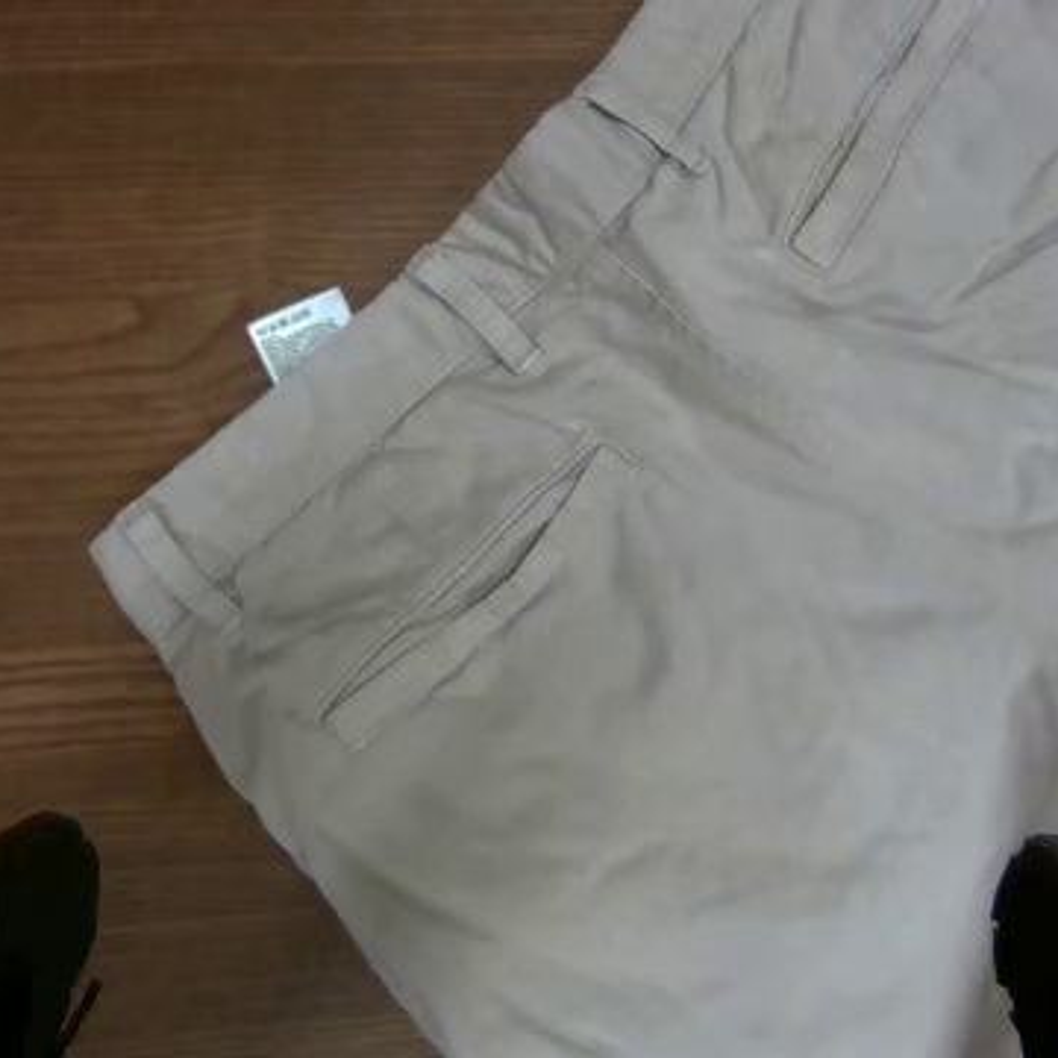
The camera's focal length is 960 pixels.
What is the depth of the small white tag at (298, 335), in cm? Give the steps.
Physical span: about 3.6 cm
Opposite edges: (259, 354), (347, 314)
Span in pixels = sqrt((347 - 259)^2 + (354 - 314)^2) = 97 px
Distance = focal length * physical span / span in pixels = 960 * 3.6 / 97 = 35.6 cm
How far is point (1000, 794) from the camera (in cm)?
37.2
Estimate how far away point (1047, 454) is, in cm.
38.5
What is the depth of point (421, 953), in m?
0.341
